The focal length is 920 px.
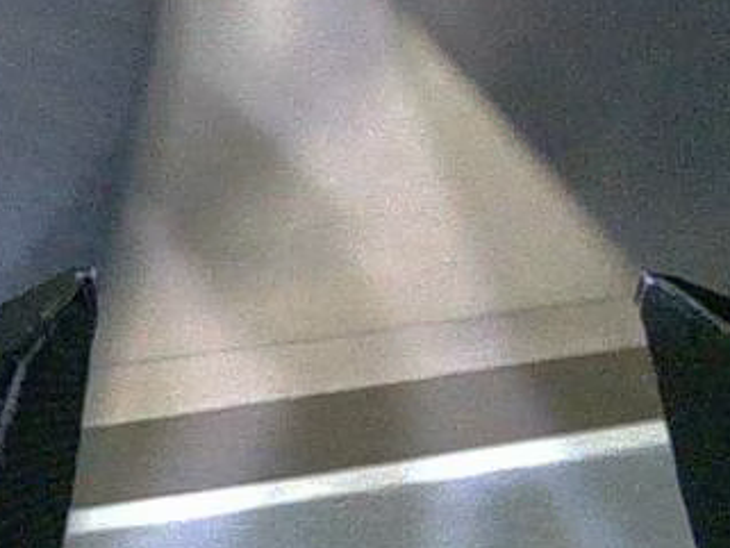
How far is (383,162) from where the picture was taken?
0.664m

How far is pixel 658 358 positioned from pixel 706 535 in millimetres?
22

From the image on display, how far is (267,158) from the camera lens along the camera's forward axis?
25.73 inches

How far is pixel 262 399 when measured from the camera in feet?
2.454

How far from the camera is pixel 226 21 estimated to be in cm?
59.9

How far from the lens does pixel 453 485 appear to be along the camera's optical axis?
662 mm

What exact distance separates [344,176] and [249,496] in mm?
246

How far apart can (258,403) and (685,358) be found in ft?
2.158

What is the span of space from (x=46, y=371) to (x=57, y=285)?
1.8 centimetres

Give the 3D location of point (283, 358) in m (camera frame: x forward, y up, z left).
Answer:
(0.744, -0.066, 0.066)

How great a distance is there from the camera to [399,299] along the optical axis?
0.730m

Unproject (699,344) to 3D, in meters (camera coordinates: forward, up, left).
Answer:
(0.106, -0.007, -0.037)

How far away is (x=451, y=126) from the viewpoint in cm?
64.8

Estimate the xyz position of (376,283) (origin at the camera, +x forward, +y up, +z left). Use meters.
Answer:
(0.722, -0.005, -0.008)

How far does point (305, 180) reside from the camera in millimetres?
667

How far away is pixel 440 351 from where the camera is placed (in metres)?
0.735
